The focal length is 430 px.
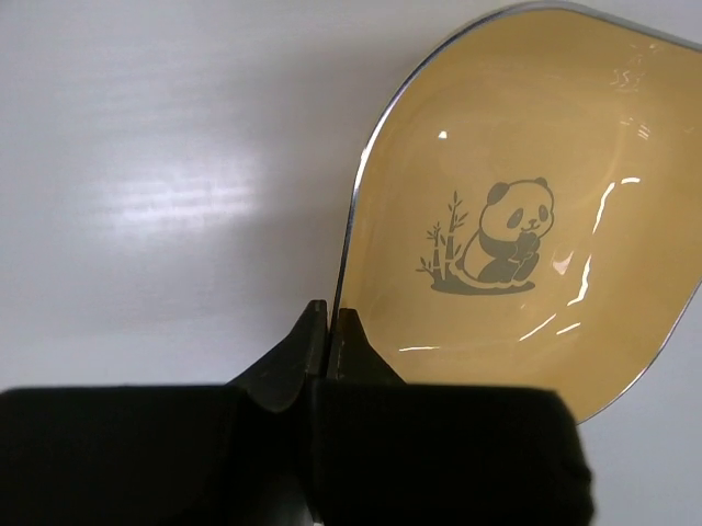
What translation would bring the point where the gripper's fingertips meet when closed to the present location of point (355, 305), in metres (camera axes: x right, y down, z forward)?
(0.008, -0.002, 0.020)

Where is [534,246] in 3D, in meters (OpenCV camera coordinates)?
(0.073, -0.008, 0.171)

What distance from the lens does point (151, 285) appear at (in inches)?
6.53

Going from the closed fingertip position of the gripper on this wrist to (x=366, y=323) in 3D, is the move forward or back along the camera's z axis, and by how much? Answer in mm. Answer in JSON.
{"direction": "forward", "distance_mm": 22}

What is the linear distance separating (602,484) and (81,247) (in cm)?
26.8

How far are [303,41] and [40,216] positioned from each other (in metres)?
0.114

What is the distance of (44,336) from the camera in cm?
16.5

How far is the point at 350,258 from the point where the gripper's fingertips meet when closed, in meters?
0.026

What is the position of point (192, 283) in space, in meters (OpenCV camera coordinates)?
(-0.062, 0.006, 0.168)

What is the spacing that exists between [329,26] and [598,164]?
4.54 inches

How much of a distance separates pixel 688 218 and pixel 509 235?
2.83 inches

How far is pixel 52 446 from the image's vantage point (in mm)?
31

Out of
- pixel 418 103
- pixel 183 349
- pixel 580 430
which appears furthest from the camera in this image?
pixel 580 430

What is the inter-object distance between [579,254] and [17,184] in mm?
216

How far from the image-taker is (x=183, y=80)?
15.0cm

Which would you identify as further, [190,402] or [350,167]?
[350,167]

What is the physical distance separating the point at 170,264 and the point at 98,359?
0.050 meters

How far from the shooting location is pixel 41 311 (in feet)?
0.533

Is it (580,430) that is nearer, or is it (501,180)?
(501,180)

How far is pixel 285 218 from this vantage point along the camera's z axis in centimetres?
16.6

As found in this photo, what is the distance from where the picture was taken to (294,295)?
17.4 cm

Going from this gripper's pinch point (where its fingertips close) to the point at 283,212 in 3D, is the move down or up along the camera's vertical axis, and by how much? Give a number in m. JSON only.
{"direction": "up", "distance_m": 0.038}

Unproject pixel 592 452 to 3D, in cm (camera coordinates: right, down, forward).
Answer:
(12.2, 9.3, 21.5)

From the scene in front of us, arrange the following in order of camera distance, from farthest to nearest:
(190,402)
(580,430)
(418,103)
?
(580,430) → (418,103) → (190,402)

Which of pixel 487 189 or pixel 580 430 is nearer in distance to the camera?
pixel 487 189

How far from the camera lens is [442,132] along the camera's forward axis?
15.5 centimetres

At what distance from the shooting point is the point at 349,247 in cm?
16.5
